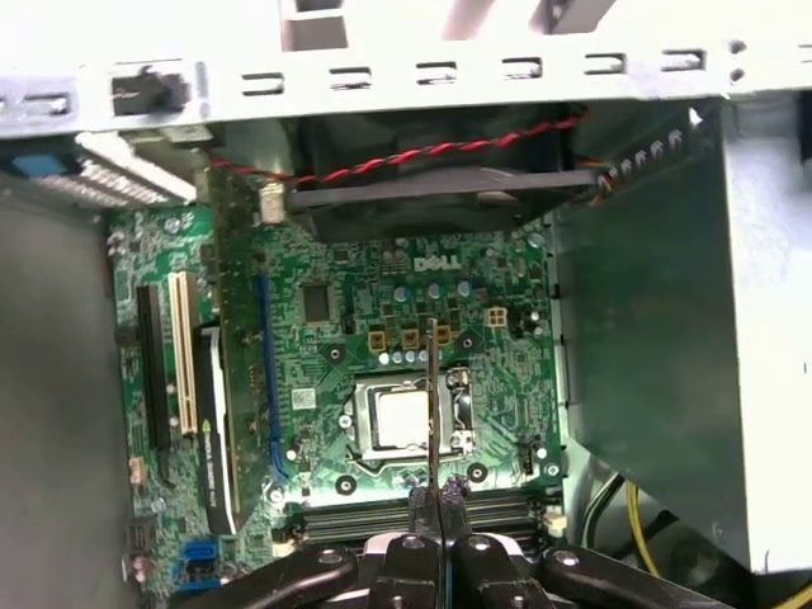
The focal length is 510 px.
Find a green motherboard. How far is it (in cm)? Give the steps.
Location: (322, 322)
Opposite edges: (124, 393), (553, 364)
Size in the image = √((553 - 124)² + (393 - 364)²) = 430 px
True size ≈ 24.4 cm
Depth = focal length × true size / size in the image = 510 × 24.4 / 430 = 28.9 cm
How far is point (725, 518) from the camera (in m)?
0.16
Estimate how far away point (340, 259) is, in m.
0.28
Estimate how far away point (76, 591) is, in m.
0.23
